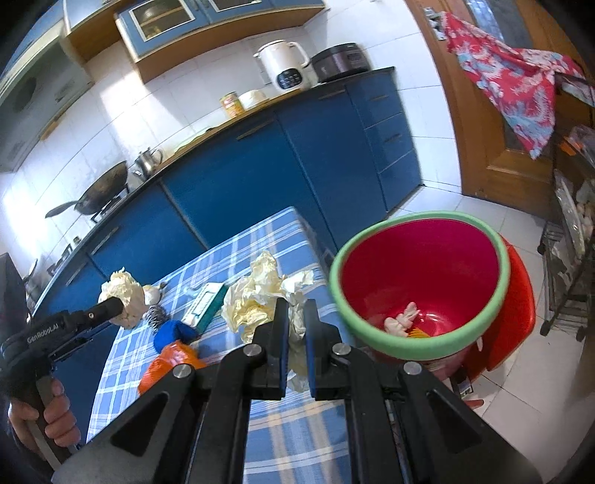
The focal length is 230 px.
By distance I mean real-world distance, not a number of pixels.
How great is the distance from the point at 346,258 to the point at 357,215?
80.1 cm

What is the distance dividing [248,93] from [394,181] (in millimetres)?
891

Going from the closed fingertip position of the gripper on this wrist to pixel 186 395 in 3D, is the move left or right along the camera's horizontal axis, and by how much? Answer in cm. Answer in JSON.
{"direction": "left", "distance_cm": 3.4}

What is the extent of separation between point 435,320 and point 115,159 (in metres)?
1.472

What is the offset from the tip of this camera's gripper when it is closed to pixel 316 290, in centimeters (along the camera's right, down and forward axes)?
(2.5, 1.9, 15.7)

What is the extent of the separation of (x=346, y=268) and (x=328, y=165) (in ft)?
2.269

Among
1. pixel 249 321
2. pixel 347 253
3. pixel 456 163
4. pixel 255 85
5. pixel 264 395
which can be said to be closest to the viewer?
pixel 264 395

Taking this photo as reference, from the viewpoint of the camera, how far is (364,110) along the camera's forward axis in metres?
0.910

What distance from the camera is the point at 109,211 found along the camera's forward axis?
562 mm

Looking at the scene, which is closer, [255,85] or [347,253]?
[347,253]

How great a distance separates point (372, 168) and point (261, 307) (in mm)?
1084

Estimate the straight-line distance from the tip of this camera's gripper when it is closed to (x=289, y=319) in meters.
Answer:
0.019

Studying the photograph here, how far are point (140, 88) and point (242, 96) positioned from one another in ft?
1.971

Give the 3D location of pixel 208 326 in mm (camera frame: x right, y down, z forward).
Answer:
(-135, 124, 319)

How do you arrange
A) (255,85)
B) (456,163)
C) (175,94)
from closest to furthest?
(175,94)
(456,163)
(255,85)

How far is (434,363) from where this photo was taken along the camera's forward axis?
0.726ft

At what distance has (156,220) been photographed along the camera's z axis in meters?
0.657

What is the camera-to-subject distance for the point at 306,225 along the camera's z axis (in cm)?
49.2

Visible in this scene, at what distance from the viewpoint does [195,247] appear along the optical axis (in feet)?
2.480

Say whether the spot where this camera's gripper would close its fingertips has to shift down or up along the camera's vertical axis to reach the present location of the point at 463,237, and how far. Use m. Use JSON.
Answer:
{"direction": "up", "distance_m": 0.050}

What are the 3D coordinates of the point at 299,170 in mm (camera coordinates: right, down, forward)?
(15, -296, 860)

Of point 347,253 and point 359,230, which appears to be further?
point 359,230

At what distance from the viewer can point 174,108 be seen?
931 millimetres

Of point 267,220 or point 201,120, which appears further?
point 201,120

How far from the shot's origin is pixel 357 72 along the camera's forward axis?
3.096ft

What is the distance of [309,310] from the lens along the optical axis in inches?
4.25

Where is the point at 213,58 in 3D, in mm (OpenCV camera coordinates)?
(-471, -1070, 906)
